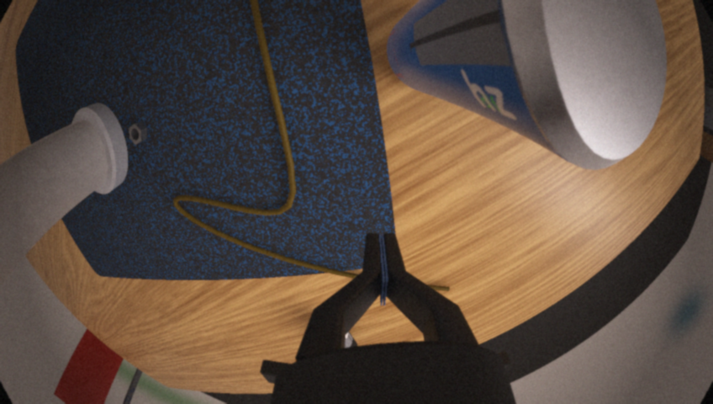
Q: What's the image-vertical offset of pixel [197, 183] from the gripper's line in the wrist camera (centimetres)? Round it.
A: up: 2 cm
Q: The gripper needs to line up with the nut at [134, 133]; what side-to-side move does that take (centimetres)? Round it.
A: left: 20 cm
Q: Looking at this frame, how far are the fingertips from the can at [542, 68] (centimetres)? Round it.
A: roughly 12 cm
